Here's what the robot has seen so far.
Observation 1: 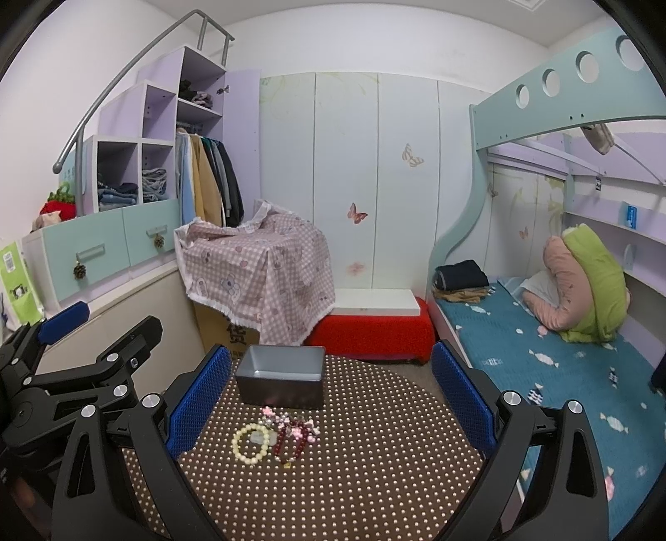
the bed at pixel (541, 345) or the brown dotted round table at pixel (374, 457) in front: brown dotted round table
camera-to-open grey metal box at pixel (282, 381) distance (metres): 0.371
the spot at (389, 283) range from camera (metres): 1.735
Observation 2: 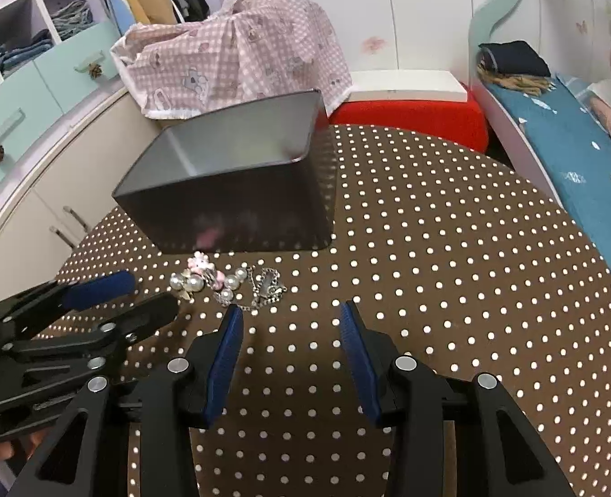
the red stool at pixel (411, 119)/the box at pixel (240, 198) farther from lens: red stool
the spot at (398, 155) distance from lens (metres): 0.220
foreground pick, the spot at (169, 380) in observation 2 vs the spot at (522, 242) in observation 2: spot at (169, 380) in observation 2
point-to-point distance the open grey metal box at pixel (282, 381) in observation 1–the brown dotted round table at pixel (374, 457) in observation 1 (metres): 0.183
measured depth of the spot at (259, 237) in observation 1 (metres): 1.192
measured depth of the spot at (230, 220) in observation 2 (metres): 0.166
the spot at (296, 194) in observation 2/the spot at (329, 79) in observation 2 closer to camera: spot at (296, 194) in observation 2
